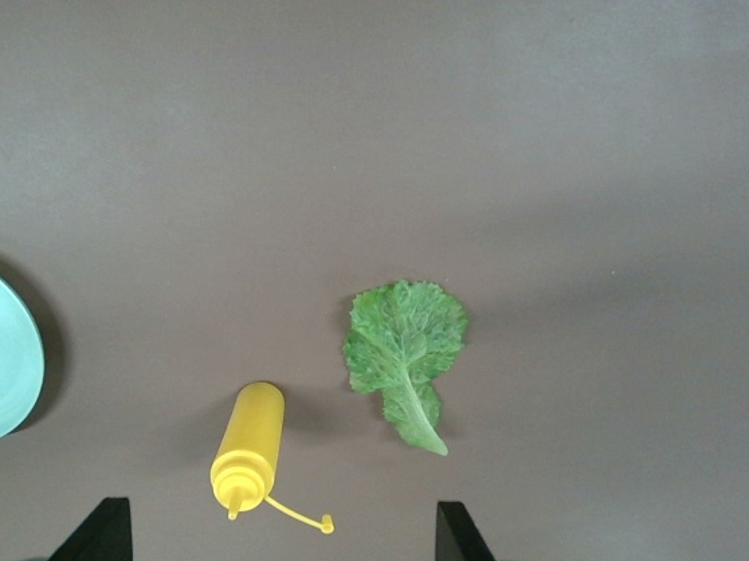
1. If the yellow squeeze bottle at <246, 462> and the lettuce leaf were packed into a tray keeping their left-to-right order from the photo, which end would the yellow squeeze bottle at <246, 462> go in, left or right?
left
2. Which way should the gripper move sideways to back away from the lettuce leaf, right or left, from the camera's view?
left
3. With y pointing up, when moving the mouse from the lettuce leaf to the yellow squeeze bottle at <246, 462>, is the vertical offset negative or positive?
negative
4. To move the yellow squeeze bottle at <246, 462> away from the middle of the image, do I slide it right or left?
left
